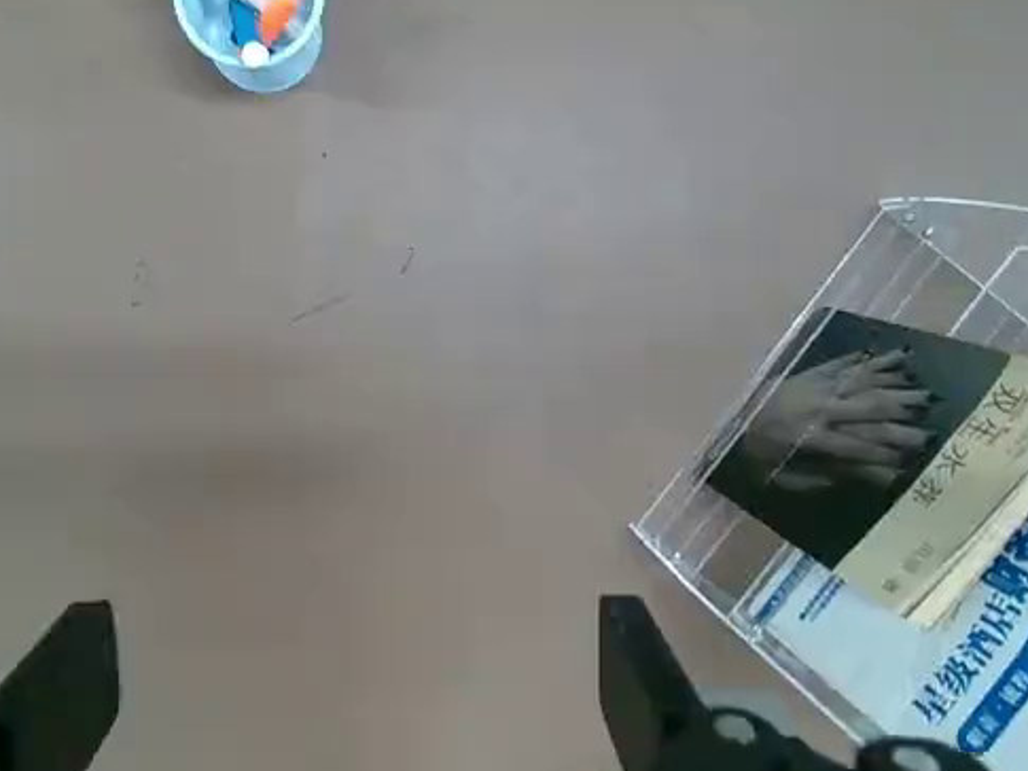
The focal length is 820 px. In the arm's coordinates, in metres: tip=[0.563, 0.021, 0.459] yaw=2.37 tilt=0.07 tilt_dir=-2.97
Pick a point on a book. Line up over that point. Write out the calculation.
Book: pixel (895, 450)
Going straight down, the gripper lands at: (377, 350)
Offset right in the picture ≈ 0.310 m
Offset up in the picture ≈ -0.050 m
Picture right, in the arm's axes = (cos(yaw), sin(yaw)) = (cos(2.37), sin(2.37)) = (-0.717, 0.697)
Picture up, in the arm's axes = (-sin(yaw), cos(yaw)) = (-0.697, -0.717)
Move = offset right × picture right + offset up × picture up = 0.310 × (-0.717, 0.697) + (-0.050) × (-0.697, -0.717) = (-0.187, 0.252) m
Target = tip + move = (0.563, 0.021) + (-0.187, 0.252) = (0.376, 0.273) m
Length of the move = √((-0.187)² + 0.252²) = 0.314 m
Lined up already (within 0.02 m)? 0.314 ≥ 0.02, so no
